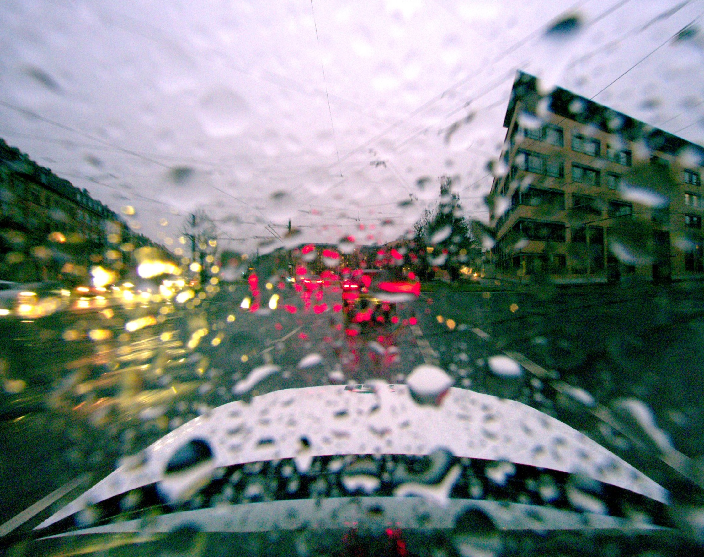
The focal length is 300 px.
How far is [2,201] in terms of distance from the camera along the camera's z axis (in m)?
37.5

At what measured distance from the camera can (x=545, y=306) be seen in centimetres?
1237

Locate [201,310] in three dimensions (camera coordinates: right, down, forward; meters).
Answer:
(-13.46, 2.75, 27.96)

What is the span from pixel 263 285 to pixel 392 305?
27.7 m

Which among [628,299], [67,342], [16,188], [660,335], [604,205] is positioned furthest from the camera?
[16,188]

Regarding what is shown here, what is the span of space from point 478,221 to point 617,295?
13.3 metres

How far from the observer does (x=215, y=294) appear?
28.4 m

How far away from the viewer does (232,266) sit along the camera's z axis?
28.9 m

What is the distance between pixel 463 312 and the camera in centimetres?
1075

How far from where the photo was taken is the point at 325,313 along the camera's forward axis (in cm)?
959

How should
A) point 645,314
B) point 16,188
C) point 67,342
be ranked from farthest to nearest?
point 16,188 > point 645,314 > point 67,342

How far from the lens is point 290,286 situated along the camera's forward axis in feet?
117

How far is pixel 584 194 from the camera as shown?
34.5 meters

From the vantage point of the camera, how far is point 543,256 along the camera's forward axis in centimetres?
3145

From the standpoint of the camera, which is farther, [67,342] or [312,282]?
[312,282]

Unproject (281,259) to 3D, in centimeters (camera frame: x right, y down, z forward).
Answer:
(-808, -221, 3538)

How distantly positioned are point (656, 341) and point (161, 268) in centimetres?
3067

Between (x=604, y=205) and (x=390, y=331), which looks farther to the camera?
(x=604, y=205)

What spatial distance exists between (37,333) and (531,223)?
1389 inches

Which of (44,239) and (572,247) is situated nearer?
(44,239)

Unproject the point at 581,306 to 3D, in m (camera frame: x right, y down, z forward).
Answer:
(9.22, 1.09, 11.87)

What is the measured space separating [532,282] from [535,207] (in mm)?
7724

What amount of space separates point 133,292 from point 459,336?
124 ft
